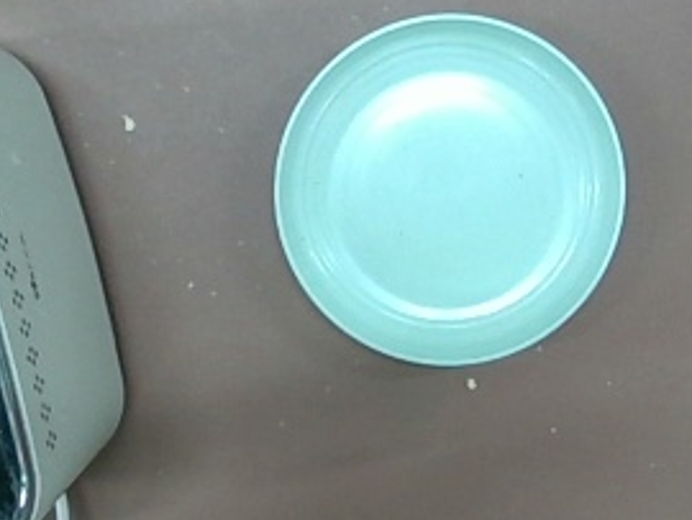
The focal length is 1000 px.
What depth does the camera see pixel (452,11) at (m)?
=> Roughly 0.572 m from the viewpoint.
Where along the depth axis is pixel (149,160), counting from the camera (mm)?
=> Approximately 586 mm.
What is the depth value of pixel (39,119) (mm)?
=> That's 546 mm.
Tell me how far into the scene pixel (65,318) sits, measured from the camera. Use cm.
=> Estimated at 50.3 cm.
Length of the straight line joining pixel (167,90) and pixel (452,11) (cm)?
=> Roughly 17.1 cm in a straight line.
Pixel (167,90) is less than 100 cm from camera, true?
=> Yep
